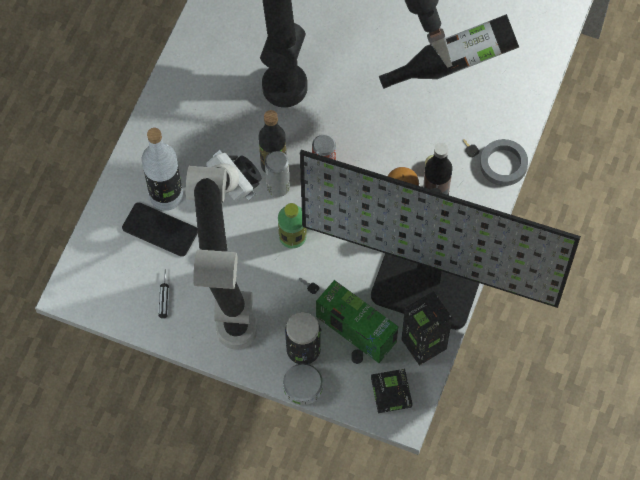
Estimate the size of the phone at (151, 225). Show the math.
Actual size ≈ 15.9 cm
Edges: (128, 215), (191, 242)
Size in pixels = sqrt((191 - 128)^2 + (242 - 215)^2) = 69 px
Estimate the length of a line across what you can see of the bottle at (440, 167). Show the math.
Actual size ≈ 5.7 cm
Edges: (425, 166), (451, 169)
Size in pixels = sqrt((451 - 425)^2 + (169 - 166)^2) = 26 px
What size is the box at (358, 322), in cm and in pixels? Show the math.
Actual size ≈ 18.7 cm
Edges: (321, 295), (391, 347)
Size in pixels = sqrt((391 - 321)^2 + (347 - 295)^2) = 87 px
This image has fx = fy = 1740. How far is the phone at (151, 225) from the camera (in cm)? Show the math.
Distance from the camera = focal length * actual size / size in pixels = 1740 * 15.9 / 69 = 401.0 cm
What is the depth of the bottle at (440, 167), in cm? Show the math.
Distance from the camera = focal length * actual size / size in pixels = 1740 * 5.7 / 26 = 381.5 cm
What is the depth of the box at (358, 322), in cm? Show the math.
Distance from the camera = focal length * actual size / size in pixels = 1740 * 18.7 / 87 = 374.0 cm
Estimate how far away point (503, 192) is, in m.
3.951
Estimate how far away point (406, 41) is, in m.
4.114
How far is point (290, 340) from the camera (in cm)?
368.1
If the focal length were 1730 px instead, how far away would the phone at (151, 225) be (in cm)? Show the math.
Distance from the camera = focal length * actual size / size in pixels = 1730 * 15.9 / 69 = 398.7 cm
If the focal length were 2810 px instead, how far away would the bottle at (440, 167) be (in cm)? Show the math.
Distance from the camera = focal length * actual size / size in pixels = 2810 * 5.7 / 26 = 616.0 cm
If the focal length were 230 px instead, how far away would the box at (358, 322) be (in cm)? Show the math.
Distance from the camera = focal length * actual size / size in pixels = 230 * 18.7 / 87 = 49.4 cm
